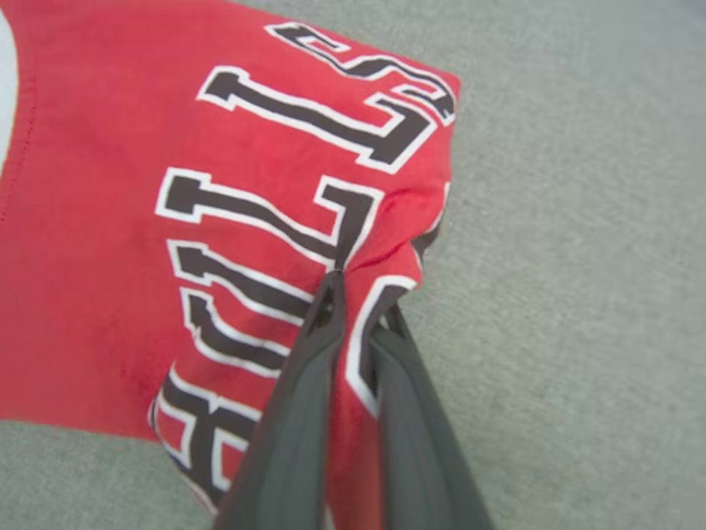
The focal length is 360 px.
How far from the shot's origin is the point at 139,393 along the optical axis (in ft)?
0.416

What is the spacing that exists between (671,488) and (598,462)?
35 mm

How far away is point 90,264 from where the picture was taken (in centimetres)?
13.2

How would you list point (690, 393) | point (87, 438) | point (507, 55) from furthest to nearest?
point (507, 55), point (690, 393), point (87, 438)

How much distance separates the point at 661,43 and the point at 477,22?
0.392 ft

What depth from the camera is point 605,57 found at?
0.184 metres

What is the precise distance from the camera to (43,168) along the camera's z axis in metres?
0.136

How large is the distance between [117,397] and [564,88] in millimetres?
235

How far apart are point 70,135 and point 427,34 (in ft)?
0.527

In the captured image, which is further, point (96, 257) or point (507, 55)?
point (507, 55)

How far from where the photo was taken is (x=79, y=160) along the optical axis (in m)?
0.137

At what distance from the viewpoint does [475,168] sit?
15.3 centimetres

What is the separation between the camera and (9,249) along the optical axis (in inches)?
5.17

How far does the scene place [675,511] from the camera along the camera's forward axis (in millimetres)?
135

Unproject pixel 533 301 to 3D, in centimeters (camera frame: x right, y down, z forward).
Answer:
(7.3, 1.5, 14.4)

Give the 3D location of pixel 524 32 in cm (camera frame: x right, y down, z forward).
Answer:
(8.8, -12.0, 17.9)

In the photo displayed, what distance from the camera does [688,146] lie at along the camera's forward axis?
17.6 cm

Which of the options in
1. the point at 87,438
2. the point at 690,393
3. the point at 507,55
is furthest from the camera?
the point at 507,55

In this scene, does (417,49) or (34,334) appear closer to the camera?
(34,334)

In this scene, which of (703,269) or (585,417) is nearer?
(585,417)

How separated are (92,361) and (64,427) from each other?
2.5 centimetres

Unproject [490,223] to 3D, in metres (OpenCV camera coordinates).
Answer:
(0.057, -0.018, 0.149)

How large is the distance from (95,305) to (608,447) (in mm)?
203
